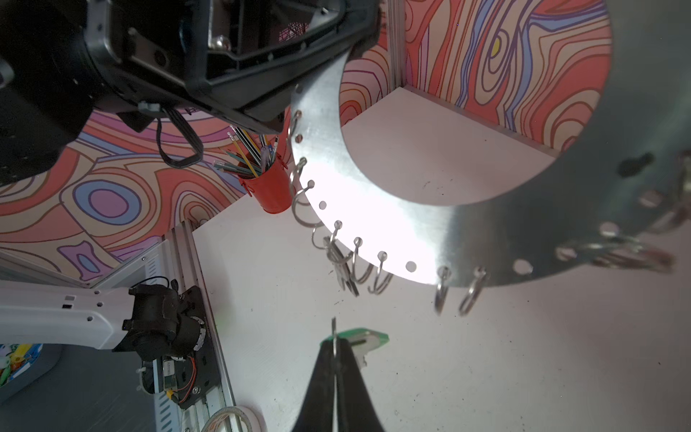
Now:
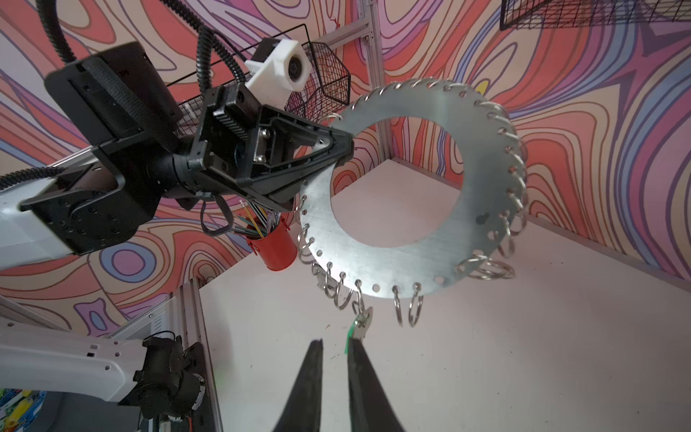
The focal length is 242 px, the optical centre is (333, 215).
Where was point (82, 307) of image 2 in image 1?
[67, 250]
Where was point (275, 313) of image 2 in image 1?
[274, 258]
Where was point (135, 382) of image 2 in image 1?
[125, 331]
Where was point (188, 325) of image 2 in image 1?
[184, 268]
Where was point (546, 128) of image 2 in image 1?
hidden
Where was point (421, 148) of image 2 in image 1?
[440, 72]
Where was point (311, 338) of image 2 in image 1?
[313, 284]
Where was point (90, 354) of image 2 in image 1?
[66, 306]
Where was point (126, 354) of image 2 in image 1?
[110, 304]
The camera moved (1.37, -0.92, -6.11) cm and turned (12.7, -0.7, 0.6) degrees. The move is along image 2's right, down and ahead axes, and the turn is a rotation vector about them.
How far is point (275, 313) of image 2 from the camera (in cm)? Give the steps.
Same point in image 1: (274, 258)
Lens distortion: small
Without the rotation = (274, 258) rotated by (-12.7, 0.7, -0.6) degrees = (274, 317)
Shift in y = 317 - 313 = 4 px, too small to triangulate
Estimated depth ≈ 54.7 cm
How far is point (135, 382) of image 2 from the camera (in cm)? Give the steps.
Same point in image 1: (125, 331)
Lens distortion: small, but non-square pixels can throw off triangulation
Estimated depth ≈ 35.2 cm
